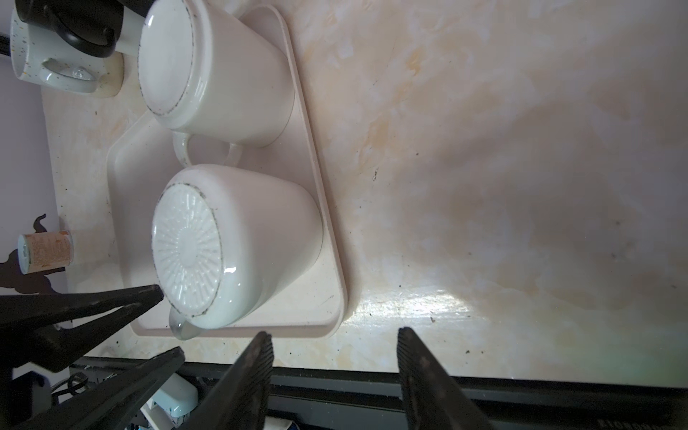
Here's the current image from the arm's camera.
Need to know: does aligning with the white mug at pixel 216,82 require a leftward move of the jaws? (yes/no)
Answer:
yes
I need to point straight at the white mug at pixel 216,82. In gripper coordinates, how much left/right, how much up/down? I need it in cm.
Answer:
The alignment correction needed for the white mug at pixel 216,82 in the end effector's frame is 6.9 cm left and 8.3 cm up.
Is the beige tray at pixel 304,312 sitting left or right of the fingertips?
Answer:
To bring the tool in line with the beige tray at pixel 304,312, nudge it left.
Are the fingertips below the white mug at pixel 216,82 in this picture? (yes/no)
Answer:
Yes.
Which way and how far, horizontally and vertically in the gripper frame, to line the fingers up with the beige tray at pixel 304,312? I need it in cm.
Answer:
To line the gripper up with the beige tray at pixel 304,312 in its own frame, it should move 2.3 cm left and 8.5 cm down.
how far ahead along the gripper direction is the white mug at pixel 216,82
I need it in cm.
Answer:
Moving straight along its axis, the tool tip reaches the level of the white mug at pixel 216,82 after 10.1 cm.
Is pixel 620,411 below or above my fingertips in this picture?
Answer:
Pixel 620,411 appears below the fingertips in the picture.
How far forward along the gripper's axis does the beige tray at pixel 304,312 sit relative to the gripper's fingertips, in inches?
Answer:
The remaining forward travel before the fingers are even with the beige tray at pixel 304,312 is 3.4 in.
